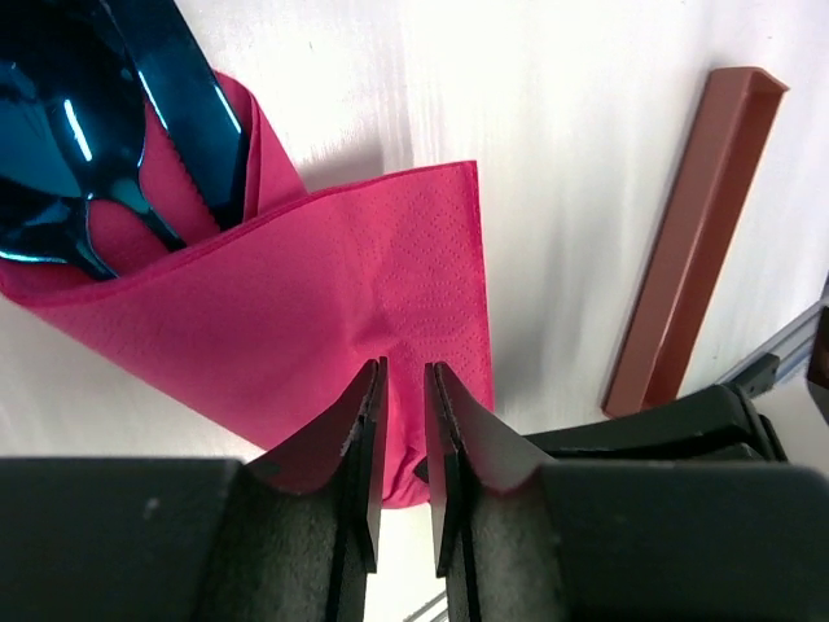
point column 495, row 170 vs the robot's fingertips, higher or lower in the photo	higher
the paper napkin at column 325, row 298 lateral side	left
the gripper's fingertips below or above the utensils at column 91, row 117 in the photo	below
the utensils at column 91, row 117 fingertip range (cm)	10
